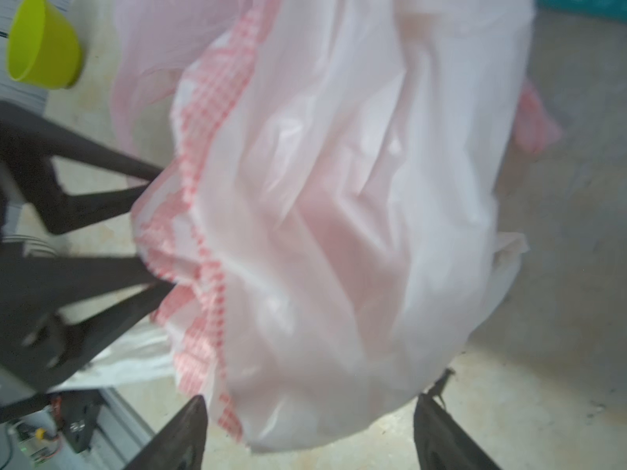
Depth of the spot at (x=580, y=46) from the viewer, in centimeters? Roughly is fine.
Approx. 14 centimeters
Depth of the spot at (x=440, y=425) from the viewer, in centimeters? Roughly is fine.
Approx. 7 centimeters
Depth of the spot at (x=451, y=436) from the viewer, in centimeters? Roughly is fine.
Approx. 7 centimeters
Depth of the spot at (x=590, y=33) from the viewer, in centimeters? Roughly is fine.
Approx. 14 centimeters
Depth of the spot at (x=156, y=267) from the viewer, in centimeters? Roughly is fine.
Approx. 11 centimeters
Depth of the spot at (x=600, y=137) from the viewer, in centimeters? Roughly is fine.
Approx. 14 centimeters
